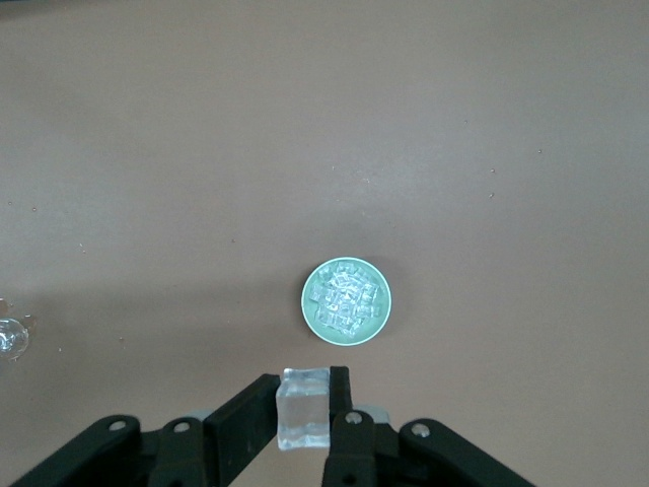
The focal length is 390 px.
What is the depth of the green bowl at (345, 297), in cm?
59.2
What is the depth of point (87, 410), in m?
0.657
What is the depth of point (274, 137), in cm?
62.3
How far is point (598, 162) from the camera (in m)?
0.622
